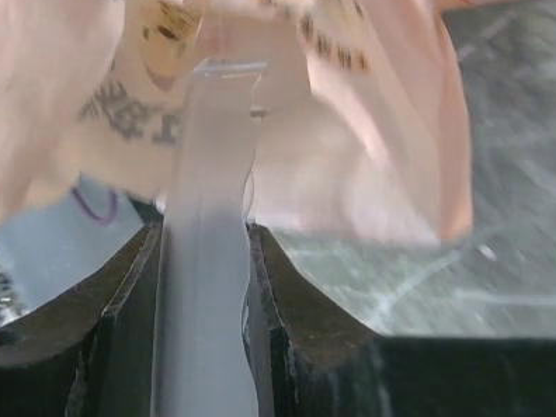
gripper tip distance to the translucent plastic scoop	4.1cm.
